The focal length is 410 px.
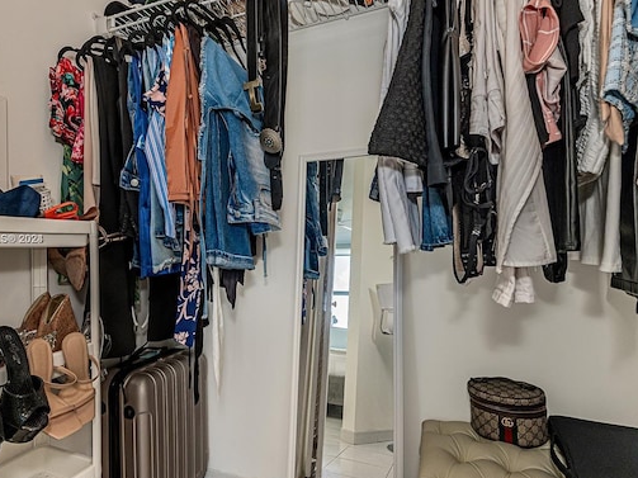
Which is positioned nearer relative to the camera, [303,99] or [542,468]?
[542,468]

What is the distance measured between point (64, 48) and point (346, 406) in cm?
173

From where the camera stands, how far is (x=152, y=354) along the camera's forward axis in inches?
66.9

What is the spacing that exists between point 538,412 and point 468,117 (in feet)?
3.17

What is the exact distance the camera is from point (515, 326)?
156 centimetres

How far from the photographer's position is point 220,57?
53.0 inches

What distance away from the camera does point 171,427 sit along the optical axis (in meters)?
1.57

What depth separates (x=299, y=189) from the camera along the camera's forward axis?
5.64 feet

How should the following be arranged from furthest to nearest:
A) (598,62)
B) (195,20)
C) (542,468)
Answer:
(195,20), (542,468), (598,62)

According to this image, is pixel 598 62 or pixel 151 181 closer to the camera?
pixel 598 62

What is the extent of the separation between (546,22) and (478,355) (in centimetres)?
111

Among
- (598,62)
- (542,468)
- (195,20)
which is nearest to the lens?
(598,62)

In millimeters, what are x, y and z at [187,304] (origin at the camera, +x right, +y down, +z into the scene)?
(-453, 225, 1381)

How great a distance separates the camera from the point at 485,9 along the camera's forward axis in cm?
103

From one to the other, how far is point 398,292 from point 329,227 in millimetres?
377

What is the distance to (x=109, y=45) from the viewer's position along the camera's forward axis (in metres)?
1.45

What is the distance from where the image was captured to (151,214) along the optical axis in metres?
1.36

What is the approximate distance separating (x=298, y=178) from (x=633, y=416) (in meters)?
1.43

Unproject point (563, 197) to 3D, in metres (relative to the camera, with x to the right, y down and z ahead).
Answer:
(0.57, -0.10, 1.01)

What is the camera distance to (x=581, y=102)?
0.99 m

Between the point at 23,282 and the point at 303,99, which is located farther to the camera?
the point at 303,99

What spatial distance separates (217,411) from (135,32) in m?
1.67

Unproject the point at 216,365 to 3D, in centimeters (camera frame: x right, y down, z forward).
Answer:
(-39, 48, 153)
